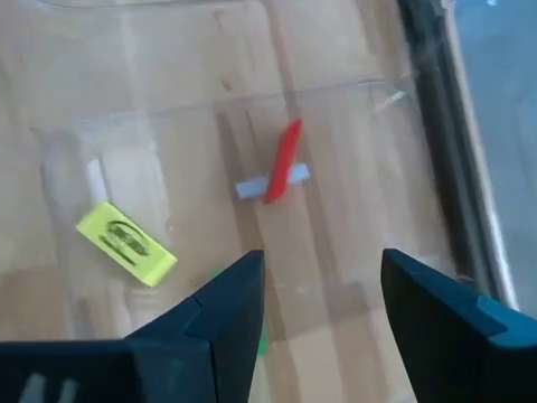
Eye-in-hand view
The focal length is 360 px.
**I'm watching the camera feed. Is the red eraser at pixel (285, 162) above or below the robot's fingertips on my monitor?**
The red eraser at pixel (285, 162) appears above the robot's fingertips in the image.

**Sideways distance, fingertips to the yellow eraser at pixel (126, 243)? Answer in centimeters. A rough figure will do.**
About 10 centimeters to the left.

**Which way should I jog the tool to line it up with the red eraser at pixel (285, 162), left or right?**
Left for the red eraser at pixel (285, 162).

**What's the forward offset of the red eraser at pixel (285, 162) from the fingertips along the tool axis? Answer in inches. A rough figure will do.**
Approx. 5 inches.

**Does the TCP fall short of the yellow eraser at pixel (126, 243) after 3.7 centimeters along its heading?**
yep

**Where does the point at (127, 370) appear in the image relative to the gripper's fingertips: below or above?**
In the image, the point at (127, 370) is below the gripper's fingertips.

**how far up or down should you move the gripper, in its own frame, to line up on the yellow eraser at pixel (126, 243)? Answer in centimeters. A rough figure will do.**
It's 3 centimeters down in the gripper's frame.

